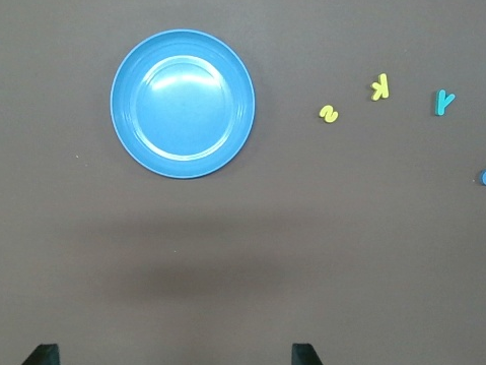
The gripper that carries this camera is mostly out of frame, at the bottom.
1. distance gripper fingertips→the blue plate at column 182, row 92? Answer in centimeters. No need to be exact.
~44 centimetres
